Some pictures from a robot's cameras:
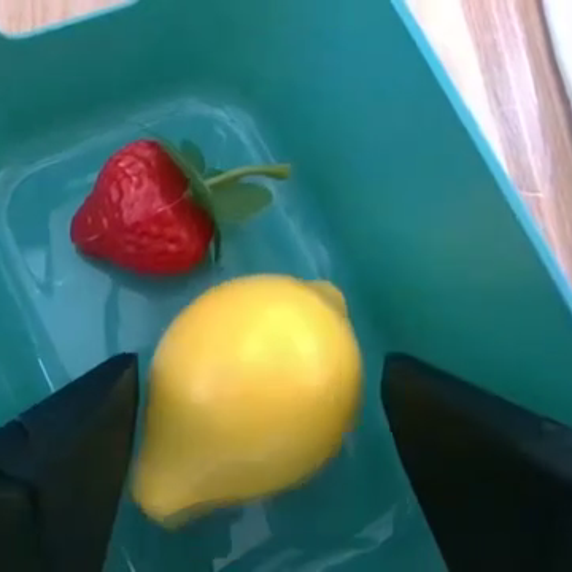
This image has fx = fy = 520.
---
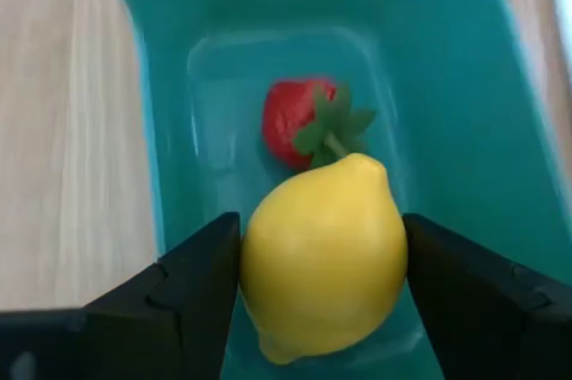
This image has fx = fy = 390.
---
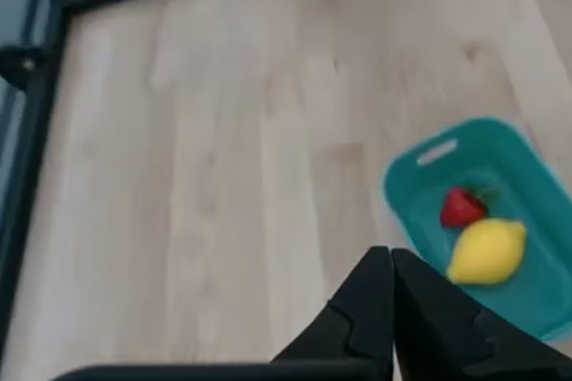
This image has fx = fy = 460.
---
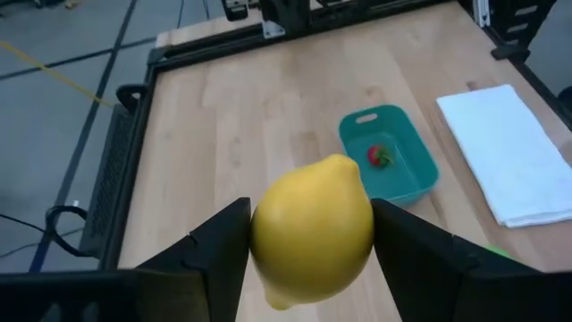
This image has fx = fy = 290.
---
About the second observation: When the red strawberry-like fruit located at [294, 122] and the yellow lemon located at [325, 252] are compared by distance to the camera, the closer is the yellow lemon.
